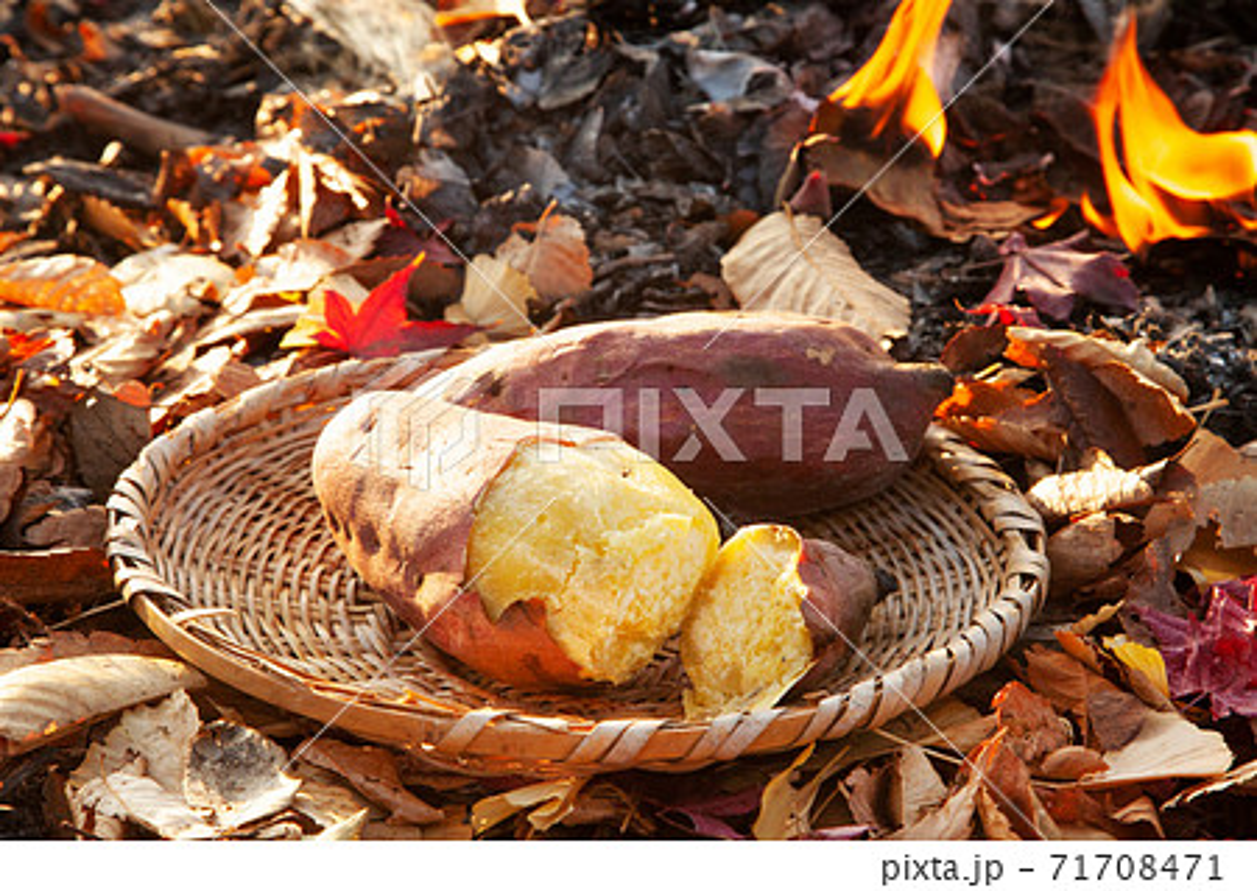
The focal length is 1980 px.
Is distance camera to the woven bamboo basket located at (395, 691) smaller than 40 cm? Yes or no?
No
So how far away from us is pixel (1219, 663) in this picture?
Roughly 63.8 cm from the viewpoint.
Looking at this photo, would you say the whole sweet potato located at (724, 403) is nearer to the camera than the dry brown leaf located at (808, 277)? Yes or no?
Yes
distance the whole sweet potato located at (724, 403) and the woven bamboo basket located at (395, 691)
Around 15.6 cm.
